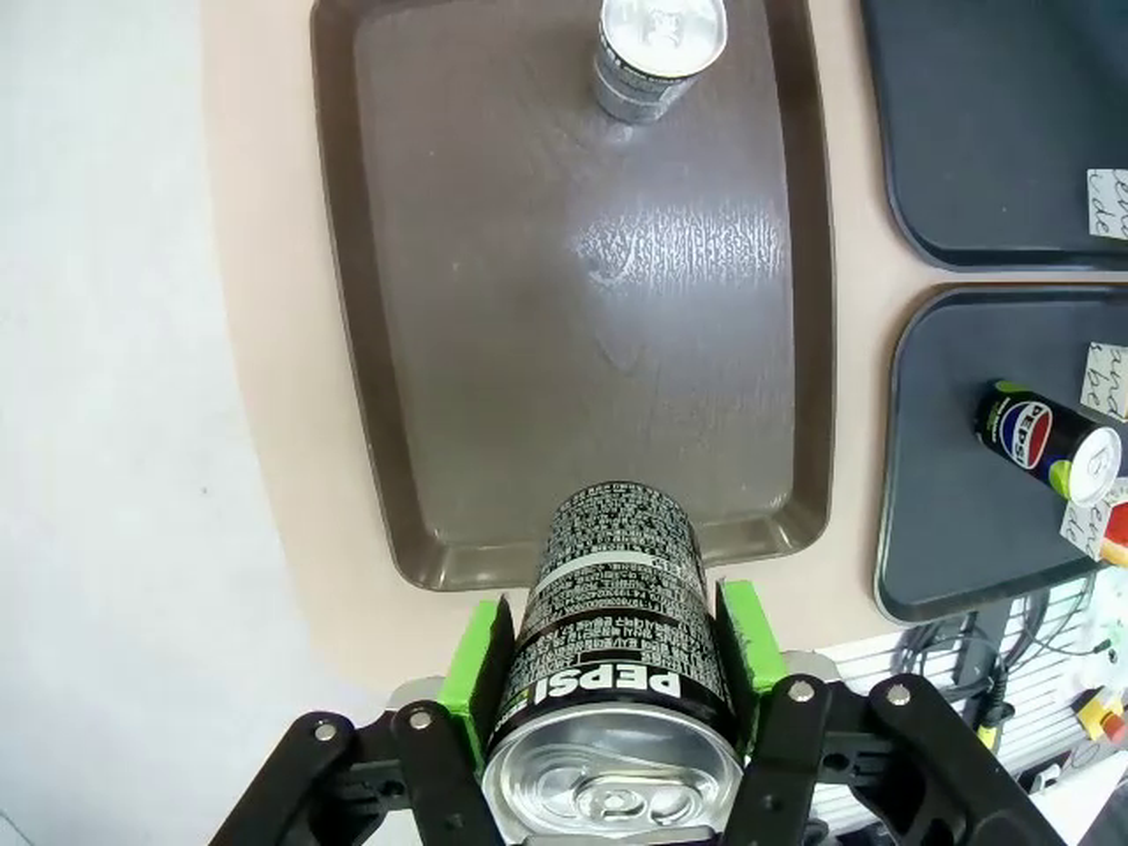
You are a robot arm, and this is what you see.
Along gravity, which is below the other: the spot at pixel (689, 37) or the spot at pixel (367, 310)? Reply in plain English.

It's the spot at pixel (367, 310).

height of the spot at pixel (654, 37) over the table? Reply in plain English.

Its height is 12.2 centimetres.

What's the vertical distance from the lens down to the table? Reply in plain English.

It's 38.2 centimetres up.

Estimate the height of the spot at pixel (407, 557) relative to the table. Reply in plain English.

Its height is 2.5 centimetres.

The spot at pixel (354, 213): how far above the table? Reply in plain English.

It's 1.6 centimetres up.

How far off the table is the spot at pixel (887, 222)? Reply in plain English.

Its height is 0.0 centimetres.

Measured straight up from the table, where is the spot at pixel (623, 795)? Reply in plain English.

It's 29.9 centimetres up.

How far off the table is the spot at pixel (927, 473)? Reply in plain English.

It's 0.0 centimetres up.

